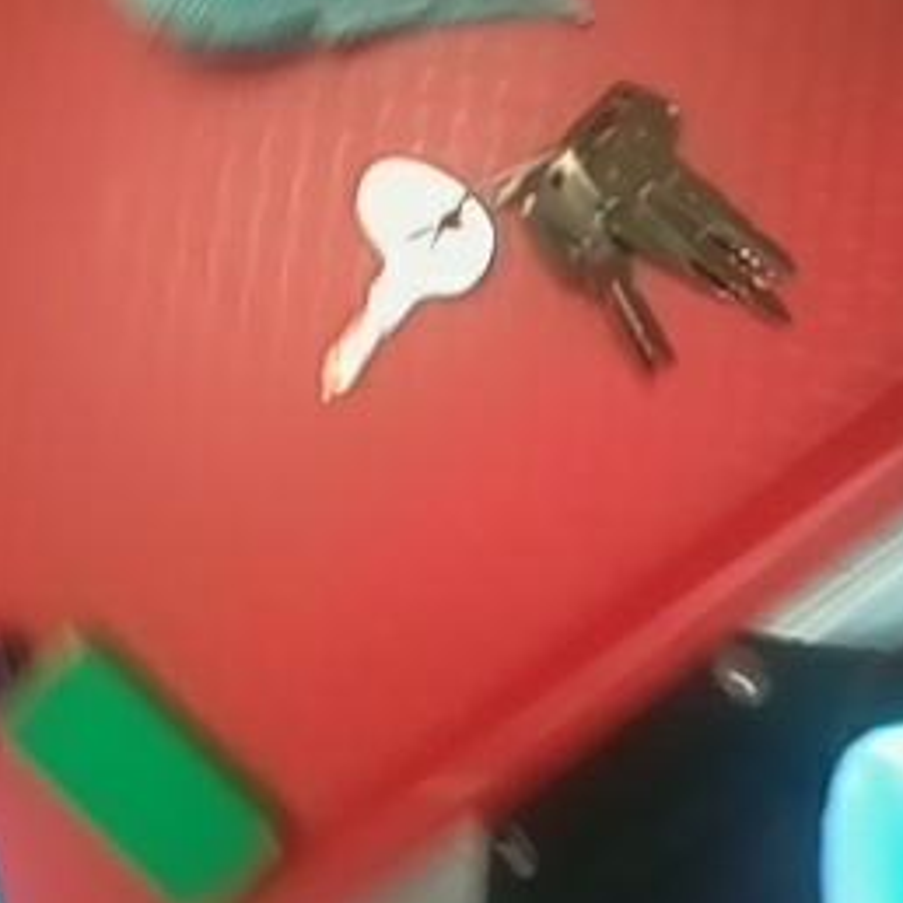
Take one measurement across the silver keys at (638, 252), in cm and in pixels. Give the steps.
Physical span ≈ 3.5 cm
Endpoints: (594, 289), (715, 189)
Span in the image = √((715 - 594)² + (289 - 189)²) = 157 px
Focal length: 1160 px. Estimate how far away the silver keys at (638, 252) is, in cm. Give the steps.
Depth = focal length × physical span / span in the image = 1160 × 3.5 / 157 = 25.9 cm
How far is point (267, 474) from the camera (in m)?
0.267
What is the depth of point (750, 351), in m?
0.259
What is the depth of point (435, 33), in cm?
26.5
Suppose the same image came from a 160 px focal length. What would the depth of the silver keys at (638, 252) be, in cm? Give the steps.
Depth = focal length × physical span / span in the image = 160 × 3.5 / 157 = 3.6 cm
